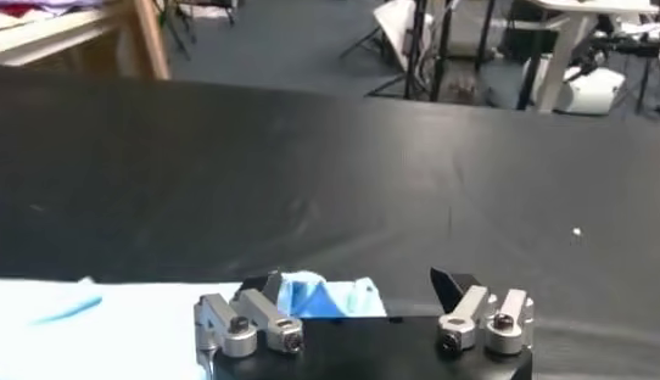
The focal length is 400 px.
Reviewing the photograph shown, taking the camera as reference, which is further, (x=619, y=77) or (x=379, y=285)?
(x=619, y=77)

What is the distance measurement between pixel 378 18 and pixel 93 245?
294.3 cm

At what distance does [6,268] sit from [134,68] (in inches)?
41.36

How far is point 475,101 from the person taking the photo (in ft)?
8.443

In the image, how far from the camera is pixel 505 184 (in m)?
0.388

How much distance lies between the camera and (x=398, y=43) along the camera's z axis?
9.708 ft

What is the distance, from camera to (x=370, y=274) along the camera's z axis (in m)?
0.294

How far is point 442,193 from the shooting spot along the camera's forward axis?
1.232ft

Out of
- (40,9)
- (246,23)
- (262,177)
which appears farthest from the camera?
(246,23)

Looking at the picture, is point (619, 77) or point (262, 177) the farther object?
point (619, 77)

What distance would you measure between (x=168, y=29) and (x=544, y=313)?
4.161 metres

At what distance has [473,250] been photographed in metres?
0.316

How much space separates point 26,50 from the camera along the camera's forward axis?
2.651 feet

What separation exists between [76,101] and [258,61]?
2817mm

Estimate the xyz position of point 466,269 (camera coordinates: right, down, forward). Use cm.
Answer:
(10.3, 5.9, 29.9)

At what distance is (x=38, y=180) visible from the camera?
0.384 meters

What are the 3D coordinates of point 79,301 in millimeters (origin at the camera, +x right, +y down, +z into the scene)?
(-156, 69, 252)

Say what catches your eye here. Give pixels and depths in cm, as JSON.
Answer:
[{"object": "shirt", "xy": [106, 331], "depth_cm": 23.9}]
